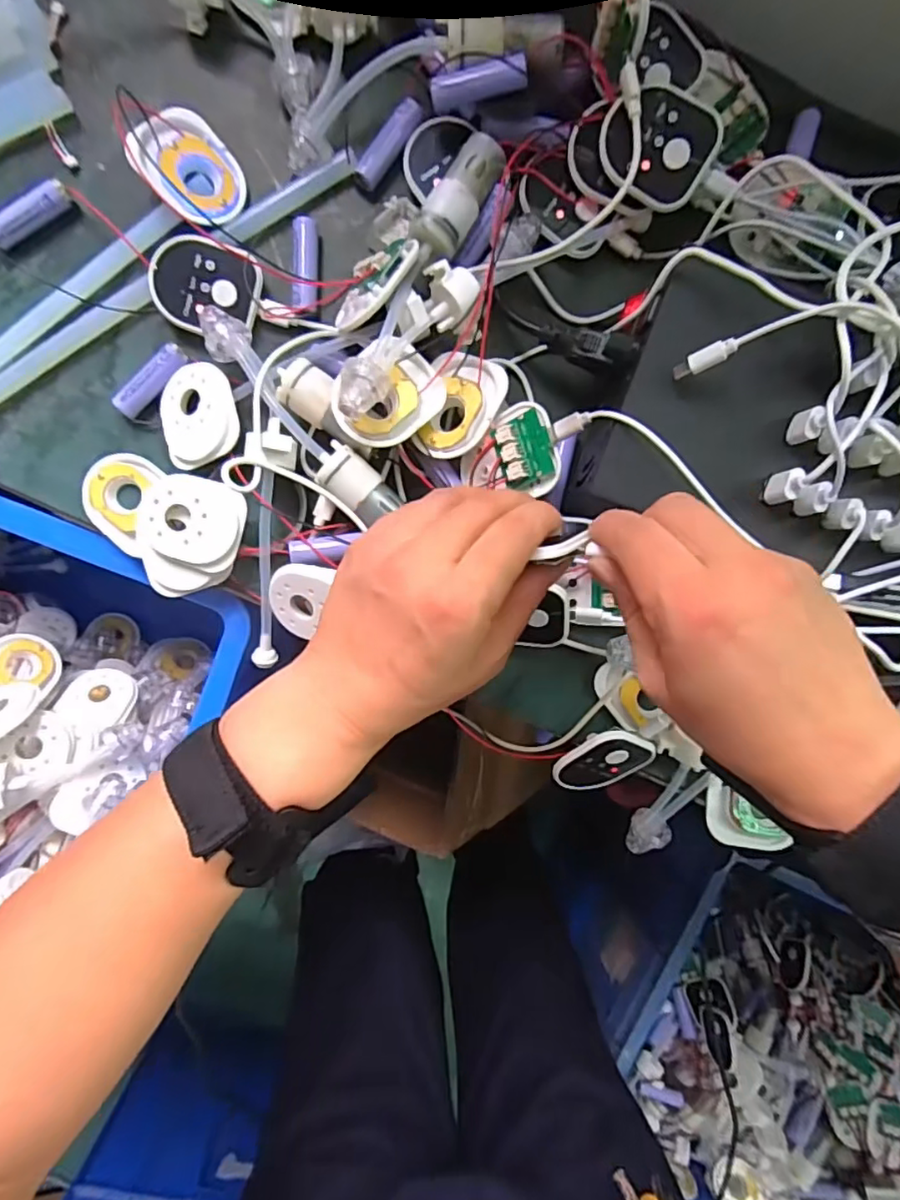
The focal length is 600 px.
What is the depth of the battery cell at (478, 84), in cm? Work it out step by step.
Endpoints: (430, 98), (527, 71)
True size ≈ 5.1 cm
Size in pixels = √((527 - 430)² + (98 - 71)²) = 101 px
Distance from the camera = focal length · true size / size in pixels = 600 · 5.1 / 101 = 30.3 cm
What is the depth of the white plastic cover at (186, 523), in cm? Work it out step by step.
Endpoints: (140, 506), (242, 537)
True size ≈ 6.0 cm
Size in pixels = √((242 - 140)² + (537 - 506)²) = 107 px
Distance from the camera = focal length · true size / size in pixels = 600 · 6.0 / 107 = 33.6 cm
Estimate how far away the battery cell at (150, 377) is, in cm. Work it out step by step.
Endpoints: (181, 348), (120, 414)
True size ≈ 5.1 cm
Size in pixels = √((181 - 120)² + (414 - 348)²) = 90 px
Distance from the camera = focal length · true size / size in pixels = 600 · 5.1 / 90 = 34.0 cm
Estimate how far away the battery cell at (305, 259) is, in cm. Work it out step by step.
Endpoints: (305, 215), (304, 314)
True size ≈ 5.5 cm
Size in pixels = √((305 - 304)² + (314 - 215)²) = 99 px
Distance from the camera = focal length · true size / size in pixels = 600 · 5.5 / 99 = 33.3 cm
